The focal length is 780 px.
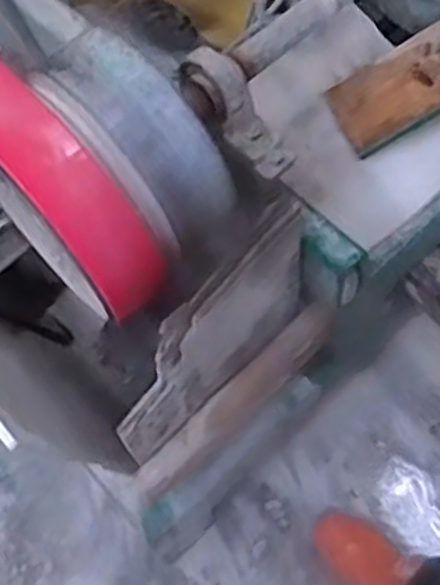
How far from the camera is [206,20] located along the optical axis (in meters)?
1.32

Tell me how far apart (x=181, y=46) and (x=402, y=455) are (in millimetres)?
1035

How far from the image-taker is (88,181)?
0.73 m

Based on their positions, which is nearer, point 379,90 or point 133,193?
point 133,193

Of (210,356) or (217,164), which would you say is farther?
(210,356)

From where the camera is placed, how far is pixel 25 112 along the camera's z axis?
737 millimetres

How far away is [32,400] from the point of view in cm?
97.8

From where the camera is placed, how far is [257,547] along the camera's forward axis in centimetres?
126.3

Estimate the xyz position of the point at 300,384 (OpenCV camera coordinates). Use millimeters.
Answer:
(118, 133, 1152)

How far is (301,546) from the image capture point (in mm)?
1262

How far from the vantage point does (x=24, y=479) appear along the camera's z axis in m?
1.35

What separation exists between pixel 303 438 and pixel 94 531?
1.230 ft

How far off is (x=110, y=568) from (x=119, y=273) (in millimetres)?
694

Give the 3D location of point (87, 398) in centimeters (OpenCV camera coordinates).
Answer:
(-22.6, 17.9, 134.8)

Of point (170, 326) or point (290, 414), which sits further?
point (290, 414)

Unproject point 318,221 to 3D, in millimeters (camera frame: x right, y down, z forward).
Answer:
(121, -87, 955)

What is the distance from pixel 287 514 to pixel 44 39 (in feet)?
2.77

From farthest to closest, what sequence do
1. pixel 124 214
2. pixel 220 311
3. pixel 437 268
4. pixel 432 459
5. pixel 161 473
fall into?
pixel 432 459, pixel 437 268, pixel 161 473, pixel 220 311, pixel 124 214

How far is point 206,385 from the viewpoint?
3.224 feet

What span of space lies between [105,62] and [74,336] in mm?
759

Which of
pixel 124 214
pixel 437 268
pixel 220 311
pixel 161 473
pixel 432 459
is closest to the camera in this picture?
pixel 124 214

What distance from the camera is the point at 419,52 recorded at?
106.5cm

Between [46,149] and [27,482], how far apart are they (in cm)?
78.7
